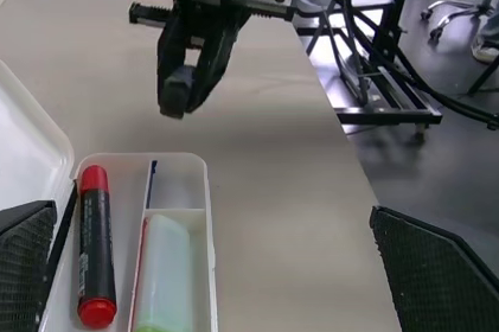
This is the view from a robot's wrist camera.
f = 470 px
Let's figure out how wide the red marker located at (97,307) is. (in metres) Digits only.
0.016
